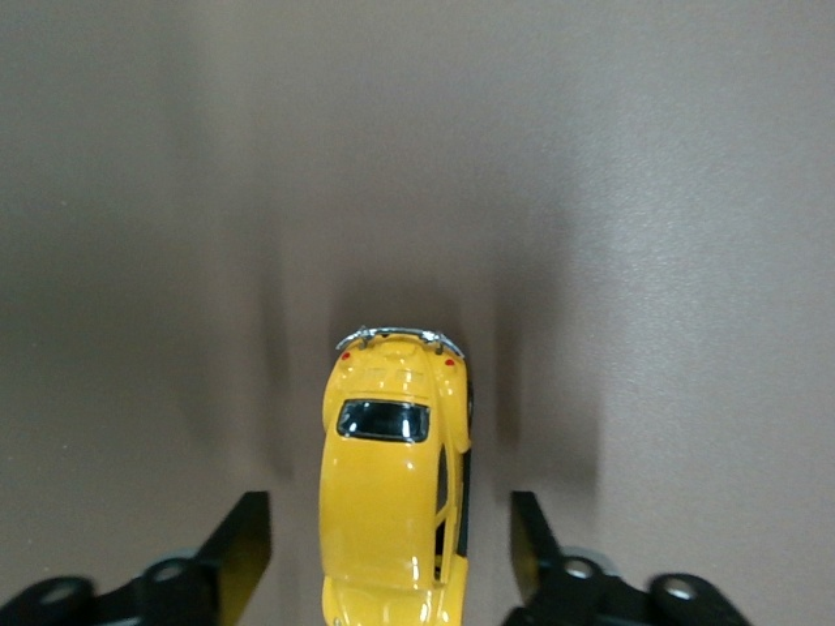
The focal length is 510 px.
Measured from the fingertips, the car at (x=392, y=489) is 2.8 cm away.
